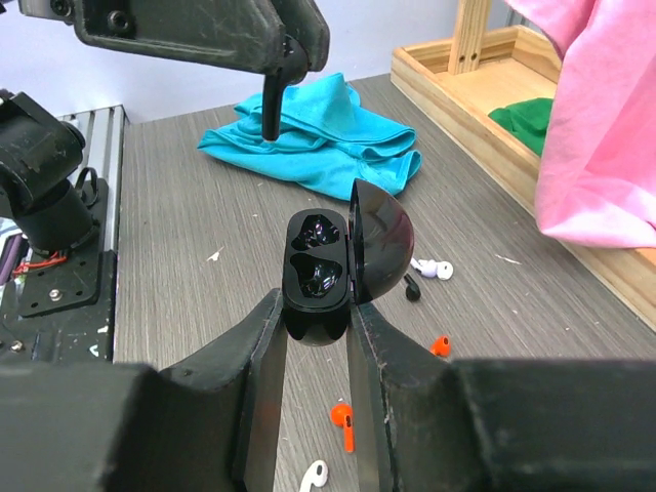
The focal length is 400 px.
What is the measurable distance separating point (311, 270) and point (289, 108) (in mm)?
397

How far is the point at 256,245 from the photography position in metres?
0.423

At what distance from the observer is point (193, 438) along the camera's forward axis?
5.3cm

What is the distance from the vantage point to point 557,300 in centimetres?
35.5

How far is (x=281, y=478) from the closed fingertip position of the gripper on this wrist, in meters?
0.185

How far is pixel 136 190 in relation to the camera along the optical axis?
0.500 meters

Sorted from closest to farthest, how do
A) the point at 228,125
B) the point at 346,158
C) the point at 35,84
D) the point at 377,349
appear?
1. the point at 377,349
2. the point at 346,158
3. the point at 228,125
4. the point at 35,84

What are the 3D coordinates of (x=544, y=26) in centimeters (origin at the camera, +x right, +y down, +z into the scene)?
(13.4, -13.5, 23.9)

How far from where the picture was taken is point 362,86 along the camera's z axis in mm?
648

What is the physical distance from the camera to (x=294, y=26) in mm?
122

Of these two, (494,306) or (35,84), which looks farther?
(35,84)

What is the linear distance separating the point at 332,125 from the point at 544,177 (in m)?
0.262

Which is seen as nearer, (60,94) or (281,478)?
(281,478)

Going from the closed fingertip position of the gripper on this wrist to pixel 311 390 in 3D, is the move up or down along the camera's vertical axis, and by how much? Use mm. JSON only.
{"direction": "down", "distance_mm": 90}

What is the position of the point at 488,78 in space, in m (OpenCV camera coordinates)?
(0.265, -0.275, 0.637)

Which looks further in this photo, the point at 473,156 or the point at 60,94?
the point at 60,94

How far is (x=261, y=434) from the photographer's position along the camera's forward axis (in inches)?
3.46

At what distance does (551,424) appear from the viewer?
0.031 meters

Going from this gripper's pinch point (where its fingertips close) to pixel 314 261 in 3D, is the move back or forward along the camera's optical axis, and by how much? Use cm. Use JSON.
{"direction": "back", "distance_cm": 2.2}

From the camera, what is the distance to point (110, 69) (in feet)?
1.986

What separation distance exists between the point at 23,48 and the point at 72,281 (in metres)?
0.397

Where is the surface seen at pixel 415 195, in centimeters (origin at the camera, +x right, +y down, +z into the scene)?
(10.7, -6.3, 46.1)

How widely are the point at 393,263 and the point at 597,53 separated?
0.227m

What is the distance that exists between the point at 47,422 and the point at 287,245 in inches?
4.01

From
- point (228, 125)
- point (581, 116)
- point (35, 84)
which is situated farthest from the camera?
point (35, 84)

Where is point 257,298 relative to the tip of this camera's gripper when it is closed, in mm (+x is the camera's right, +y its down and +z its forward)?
(-58, 27, 227)

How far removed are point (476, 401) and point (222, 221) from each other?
0.437 meters
